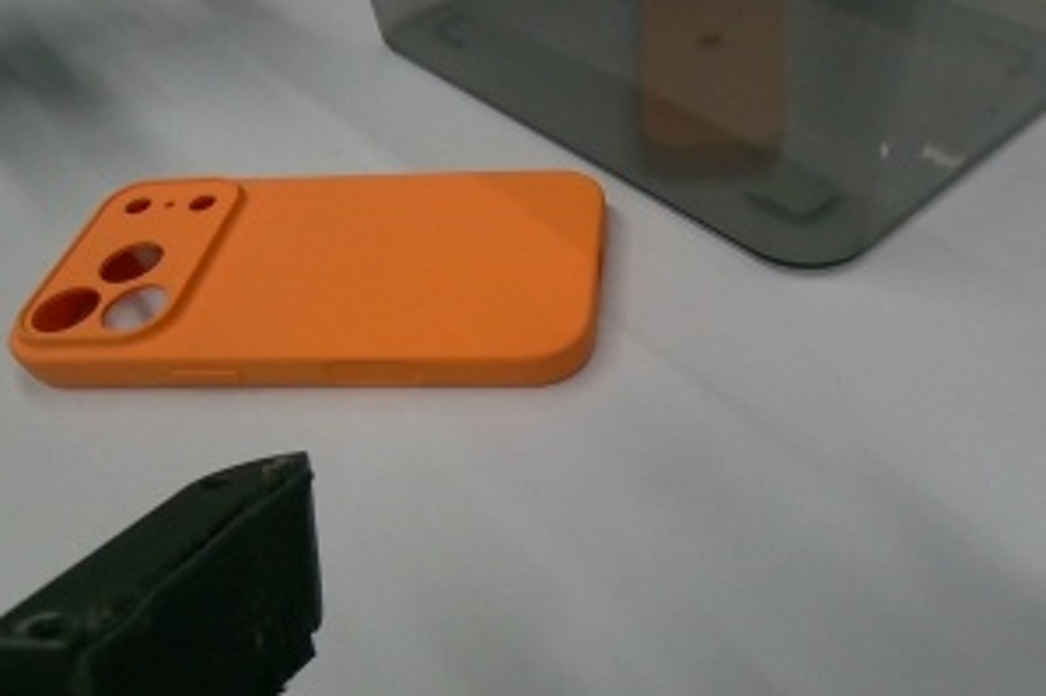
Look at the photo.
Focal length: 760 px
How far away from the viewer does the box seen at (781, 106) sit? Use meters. About 0.251 meters.
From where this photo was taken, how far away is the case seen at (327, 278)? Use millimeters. I'd say 198 millimeters.
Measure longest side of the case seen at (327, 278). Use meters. Approximately 0.149 meters.
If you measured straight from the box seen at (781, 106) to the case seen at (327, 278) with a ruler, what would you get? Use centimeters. I get 15.6 centimeters.
